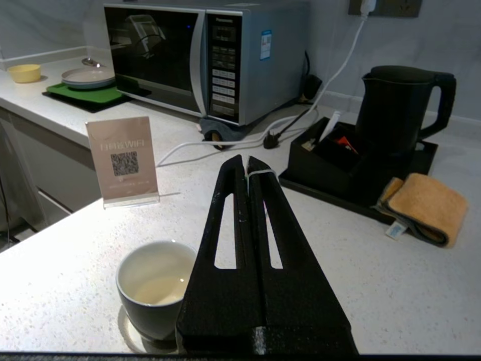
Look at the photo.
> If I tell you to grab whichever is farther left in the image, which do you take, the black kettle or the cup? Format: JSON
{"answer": "the cup"}
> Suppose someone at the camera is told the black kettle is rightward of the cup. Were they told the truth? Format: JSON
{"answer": "yes"}
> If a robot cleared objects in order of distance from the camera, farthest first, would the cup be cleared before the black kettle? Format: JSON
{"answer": "no"}
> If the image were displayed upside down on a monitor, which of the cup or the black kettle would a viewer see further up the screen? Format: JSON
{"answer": "the cup"}
